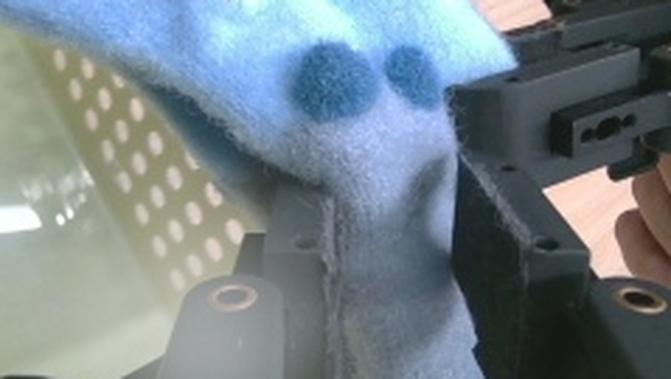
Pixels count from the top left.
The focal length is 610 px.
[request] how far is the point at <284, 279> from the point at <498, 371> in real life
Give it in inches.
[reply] 1.3 in
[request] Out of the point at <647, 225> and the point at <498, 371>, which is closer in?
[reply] the point at <498, 371>
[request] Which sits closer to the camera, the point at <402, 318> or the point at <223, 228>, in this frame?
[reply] the point at <402, 318>
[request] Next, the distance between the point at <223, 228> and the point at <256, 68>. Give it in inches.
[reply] 5.2 in
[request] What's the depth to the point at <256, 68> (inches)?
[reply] 3.6 in
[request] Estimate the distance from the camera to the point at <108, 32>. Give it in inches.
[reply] 3.5 in
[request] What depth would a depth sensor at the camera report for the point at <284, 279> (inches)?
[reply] 3.0 in
